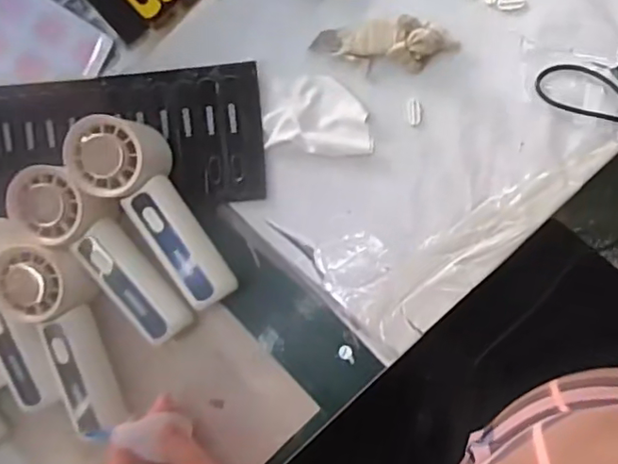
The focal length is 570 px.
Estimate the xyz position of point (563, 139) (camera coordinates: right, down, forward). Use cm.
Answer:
(18.9, -6.9, 39.8)

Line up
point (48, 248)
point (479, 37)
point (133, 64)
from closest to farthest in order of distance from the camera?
point (479, 37), point (48, 248), point (133, 64)

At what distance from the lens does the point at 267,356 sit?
470mm

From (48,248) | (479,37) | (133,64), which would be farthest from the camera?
(133,64)

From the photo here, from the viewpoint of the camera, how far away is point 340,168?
1.459 feet

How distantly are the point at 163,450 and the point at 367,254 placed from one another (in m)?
0.201

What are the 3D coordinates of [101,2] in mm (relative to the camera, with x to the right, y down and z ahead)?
(-156, -179, 500)

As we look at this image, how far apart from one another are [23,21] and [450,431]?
497mm

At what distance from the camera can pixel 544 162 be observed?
402mm

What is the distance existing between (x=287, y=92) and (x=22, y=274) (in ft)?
0.777

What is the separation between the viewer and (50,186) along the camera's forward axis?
0.474 meters

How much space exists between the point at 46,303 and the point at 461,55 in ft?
1.174

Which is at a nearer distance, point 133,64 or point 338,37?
point 338,37

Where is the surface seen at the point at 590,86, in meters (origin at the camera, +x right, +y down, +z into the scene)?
(0.206, -0.107, 0.392)

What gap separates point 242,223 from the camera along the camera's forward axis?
0.474 meters

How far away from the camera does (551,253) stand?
52.8 centimetres

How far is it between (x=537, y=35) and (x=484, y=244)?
0.160m

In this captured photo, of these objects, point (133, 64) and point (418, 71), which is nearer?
point (418, 71)

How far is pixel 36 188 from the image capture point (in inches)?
18.47

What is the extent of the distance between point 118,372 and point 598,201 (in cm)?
90.5

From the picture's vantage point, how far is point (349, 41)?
43.9 cm

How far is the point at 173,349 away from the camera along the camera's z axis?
476 mm

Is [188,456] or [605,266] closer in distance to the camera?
[188,456]
